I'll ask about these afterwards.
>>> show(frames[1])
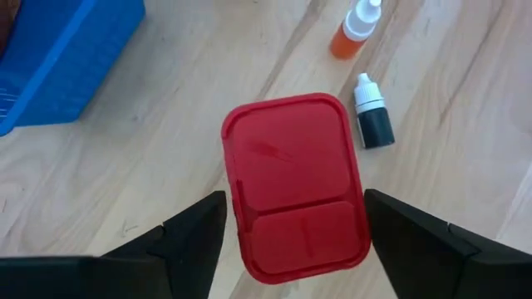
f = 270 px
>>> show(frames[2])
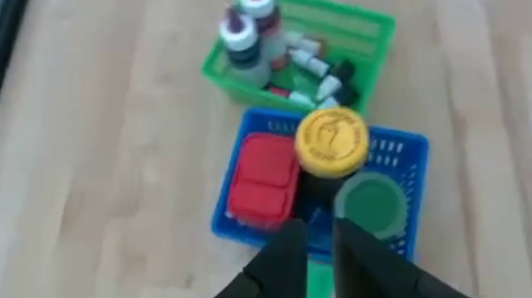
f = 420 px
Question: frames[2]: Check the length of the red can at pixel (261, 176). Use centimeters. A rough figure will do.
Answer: About 7 centimeters

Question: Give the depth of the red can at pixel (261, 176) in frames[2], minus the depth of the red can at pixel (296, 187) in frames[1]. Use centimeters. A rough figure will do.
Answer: 21 centimeters

